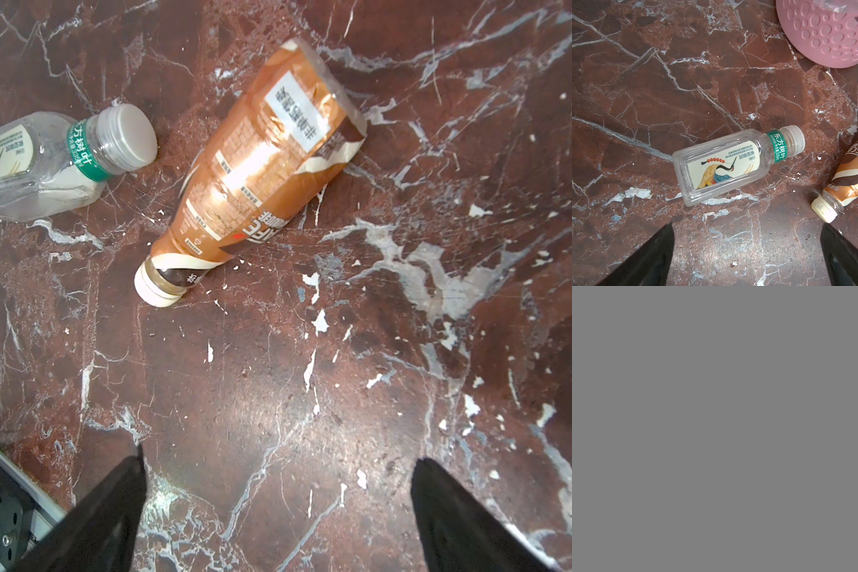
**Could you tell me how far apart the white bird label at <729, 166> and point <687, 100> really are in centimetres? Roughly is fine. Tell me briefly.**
About 12 cm.

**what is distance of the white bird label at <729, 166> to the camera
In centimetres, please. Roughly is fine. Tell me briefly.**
Roughly 17 cm from the viewpoint.

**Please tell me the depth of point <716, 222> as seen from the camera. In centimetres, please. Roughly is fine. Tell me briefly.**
I'd estimate 23 cm.

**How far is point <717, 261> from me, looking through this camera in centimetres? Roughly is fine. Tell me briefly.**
That's 22 cm.

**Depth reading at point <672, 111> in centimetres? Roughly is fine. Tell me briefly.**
24 cm from the camera.

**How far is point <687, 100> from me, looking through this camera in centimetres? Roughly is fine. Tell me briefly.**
The camera is 25 cm from point <687, 100>.

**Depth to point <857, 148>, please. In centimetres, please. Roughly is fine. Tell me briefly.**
Estimated at 19 cm.

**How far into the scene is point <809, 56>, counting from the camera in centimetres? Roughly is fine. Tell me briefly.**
I'd say 23 cm.

